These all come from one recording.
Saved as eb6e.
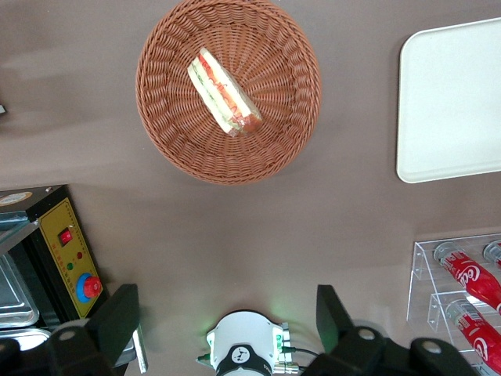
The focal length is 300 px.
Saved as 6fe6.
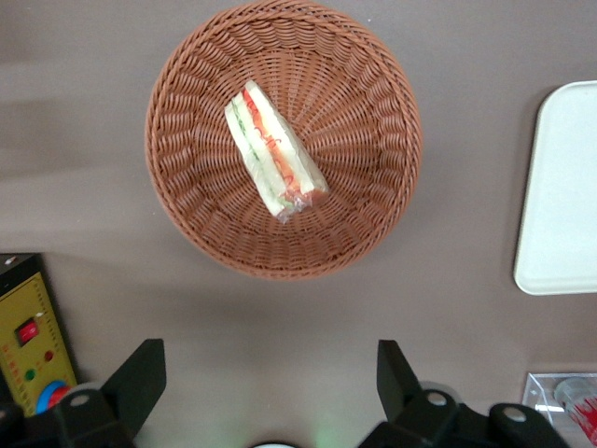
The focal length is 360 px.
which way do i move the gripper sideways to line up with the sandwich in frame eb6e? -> left
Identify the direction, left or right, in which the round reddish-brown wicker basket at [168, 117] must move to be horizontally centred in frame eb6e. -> right
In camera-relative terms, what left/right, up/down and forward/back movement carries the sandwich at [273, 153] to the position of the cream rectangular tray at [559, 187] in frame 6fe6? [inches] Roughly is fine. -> 13 right, 1 down, 4 forward
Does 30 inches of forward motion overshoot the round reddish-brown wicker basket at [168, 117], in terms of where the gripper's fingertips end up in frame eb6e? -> yes
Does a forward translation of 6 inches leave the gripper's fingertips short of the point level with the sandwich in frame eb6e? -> yes
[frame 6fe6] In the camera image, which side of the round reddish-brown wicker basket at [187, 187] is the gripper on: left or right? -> right
